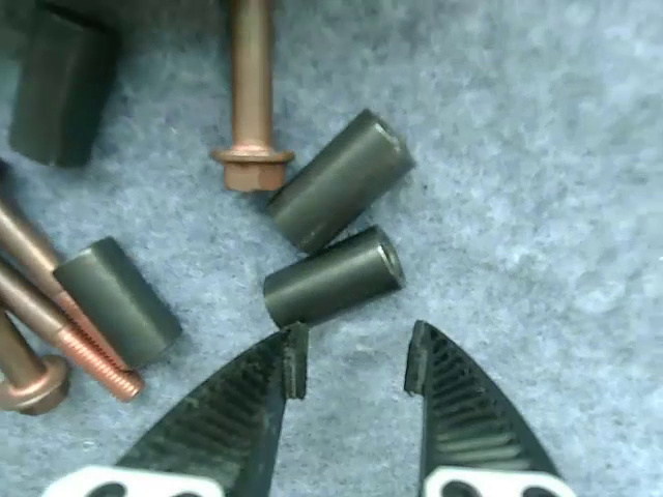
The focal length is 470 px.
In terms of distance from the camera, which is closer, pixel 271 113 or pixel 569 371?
pixel 271 113

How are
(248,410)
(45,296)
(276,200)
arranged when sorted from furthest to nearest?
(45,296) → (276,200) → (248,410)

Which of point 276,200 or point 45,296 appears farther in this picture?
point 45,296

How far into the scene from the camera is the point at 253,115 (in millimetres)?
107

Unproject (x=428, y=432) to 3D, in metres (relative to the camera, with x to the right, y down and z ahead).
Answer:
(0.016, 0.034, 0.086)

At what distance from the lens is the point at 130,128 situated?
0.403 feet

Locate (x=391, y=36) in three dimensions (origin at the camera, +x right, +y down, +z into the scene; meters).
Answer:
(0.011, -0.050, 0.109)

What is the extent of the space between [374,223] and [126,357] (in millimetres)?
78

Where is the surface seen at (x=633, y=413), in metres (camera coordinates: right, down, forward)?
(0.083, 0.047, 0.133)

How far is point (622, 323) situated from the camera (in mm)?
125

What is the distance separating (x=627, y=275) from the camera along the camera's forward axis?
0.398ft

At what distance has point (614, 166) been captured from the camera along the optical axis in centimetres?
11.3

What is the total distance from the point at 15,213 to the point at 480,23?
12.9 cm

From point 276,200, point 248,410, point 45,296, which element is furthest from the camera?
point 45,296

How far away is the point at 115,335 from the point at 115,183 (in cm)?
4.1

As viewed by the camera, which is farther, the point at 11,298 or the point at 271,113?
the point at 11,298

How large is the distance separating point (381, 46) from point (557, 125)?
0.05 metres

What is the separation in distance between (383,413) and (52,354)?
4.19 inches

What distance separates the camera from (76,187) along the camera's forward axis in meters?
0.13

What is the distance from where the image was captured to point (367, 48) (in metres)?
0.11

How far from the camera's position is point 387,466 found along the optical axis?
0.15m

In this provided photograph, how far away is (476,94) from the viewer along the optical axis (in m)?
0.11

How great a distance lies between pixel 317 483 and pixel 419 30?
0.453ft
